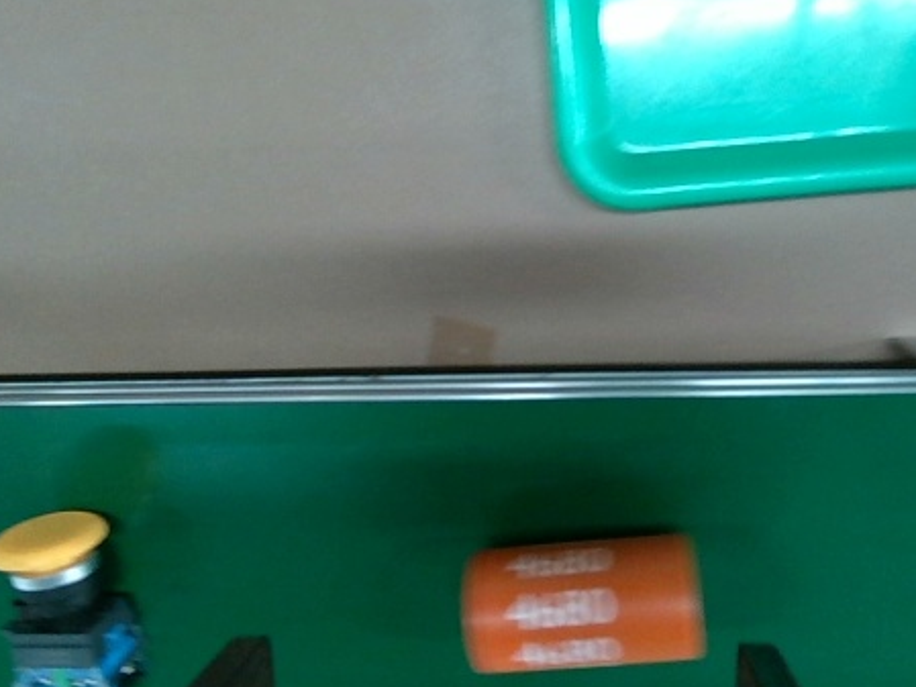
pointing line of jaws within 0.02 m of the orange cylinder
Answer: no
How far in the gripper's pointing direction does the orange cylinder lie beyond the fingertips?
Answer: 0.111 m
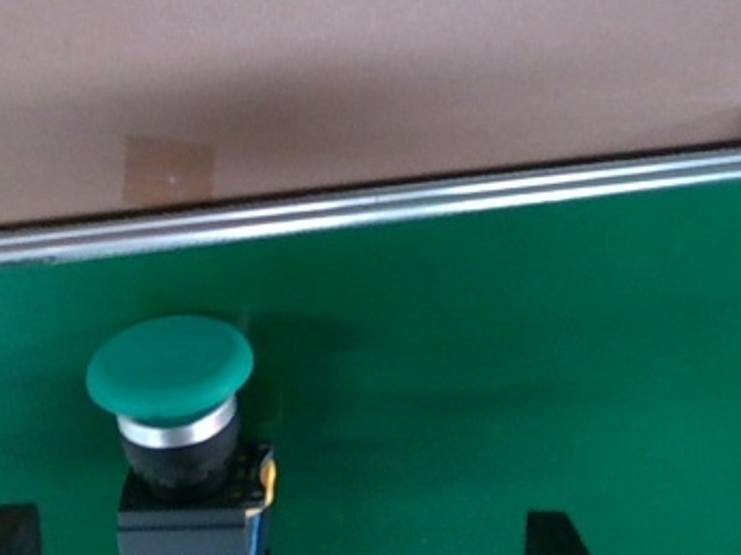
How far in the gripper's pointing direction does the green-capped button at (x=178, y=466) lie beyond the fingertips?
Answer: 0.027 m
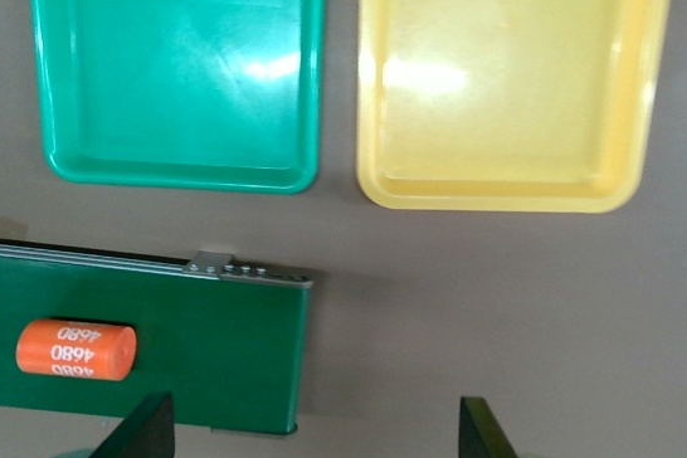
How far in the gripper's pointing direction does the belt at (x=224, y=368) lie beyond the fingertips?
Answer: 0.277 m
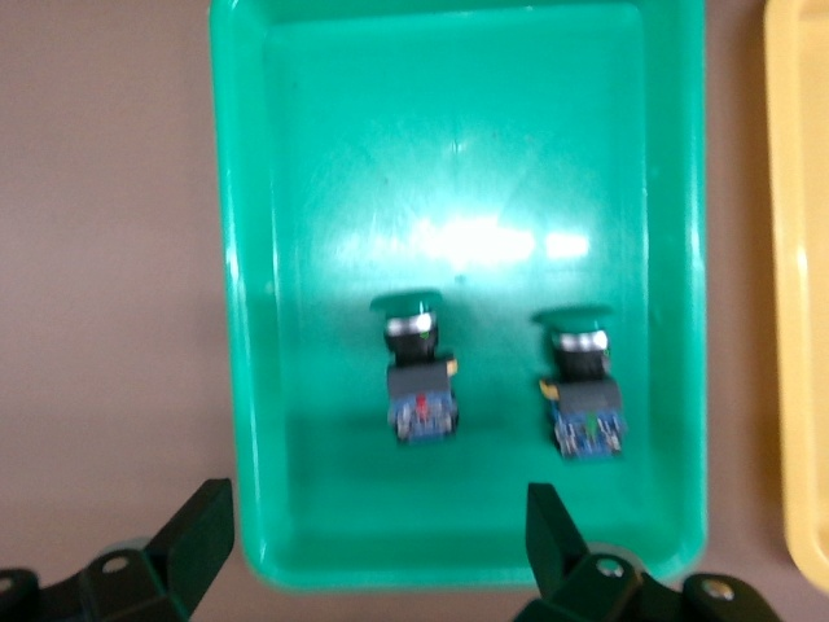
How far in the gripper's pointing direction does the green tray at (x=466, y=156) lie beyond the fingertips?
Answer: 0.134 m
